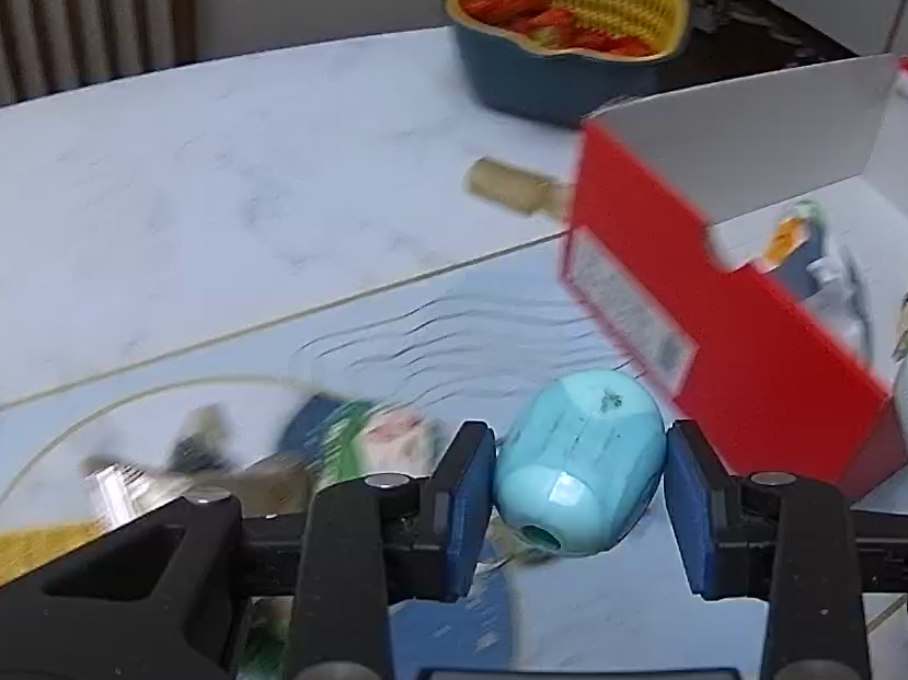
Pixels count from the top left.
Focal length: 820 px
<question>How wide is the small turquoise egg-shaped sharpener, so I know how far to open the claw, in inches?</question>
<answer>1.1in</answer>
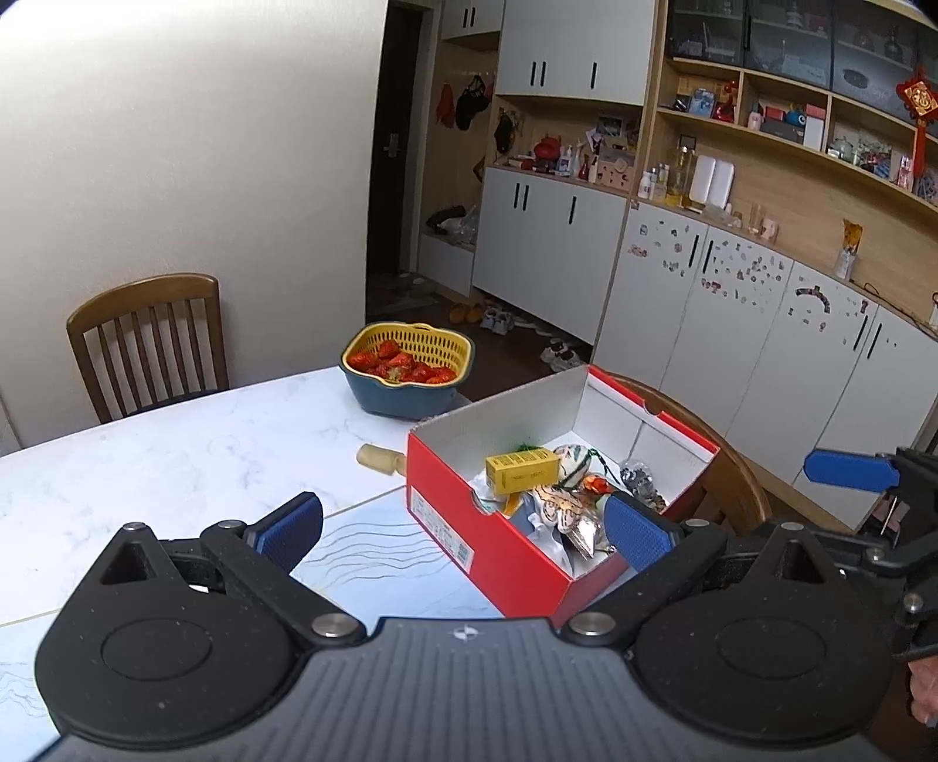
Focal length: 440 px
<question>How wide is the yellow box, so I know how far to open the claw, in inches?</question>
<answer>1.5in</answer>
